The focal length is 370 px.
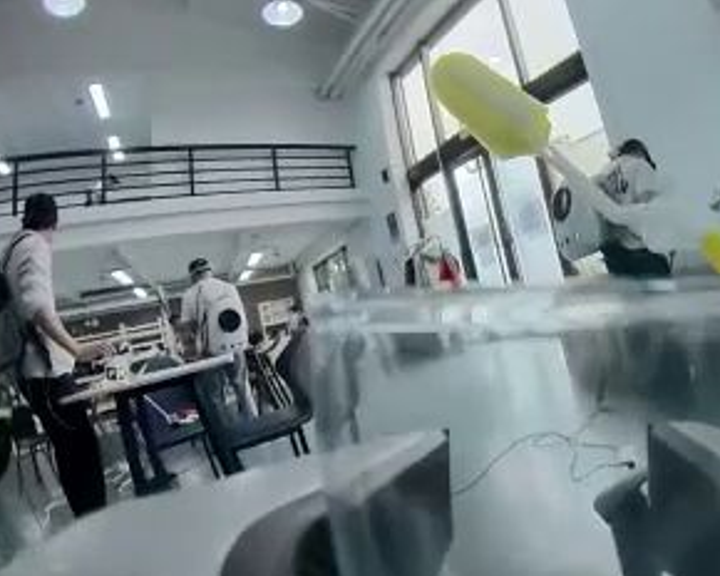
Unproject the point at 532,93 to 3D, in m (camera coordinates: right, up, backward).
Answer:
(1.501, 1.885, -3.015)

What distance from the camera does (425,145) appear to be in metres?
4.959

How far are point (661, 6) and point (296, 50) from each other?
225.78 inches

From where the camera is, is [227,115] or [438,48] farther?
[227,115]

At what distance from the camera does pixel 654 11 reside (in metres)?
1.601

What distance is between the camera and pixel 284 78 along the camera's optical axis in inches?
234.55

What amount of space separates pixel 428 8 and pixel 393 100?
1.594 meters

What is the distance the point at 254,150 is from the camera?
19.213 feet

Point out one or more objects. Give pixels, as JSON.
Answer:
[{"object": "cup", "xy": [557, 393]}]

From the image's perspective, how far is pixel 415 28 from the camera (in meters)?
4.306

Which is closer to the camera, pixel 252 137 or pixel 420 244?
pixel 420 244

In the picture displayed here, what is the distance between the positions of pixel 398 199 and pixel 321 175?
1.568 meters

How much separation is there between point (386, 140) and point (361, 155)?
858mm

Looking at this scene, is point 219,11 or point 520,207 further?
point 219,11

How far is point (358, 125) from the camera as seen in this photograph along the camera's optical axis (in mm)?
6040

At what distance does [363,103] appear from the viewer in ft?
19.061

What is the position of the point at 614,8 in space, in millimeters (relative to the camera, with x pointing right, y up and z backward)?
(1678, 2138, -1878)

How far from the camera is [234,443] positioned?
5.464 feet
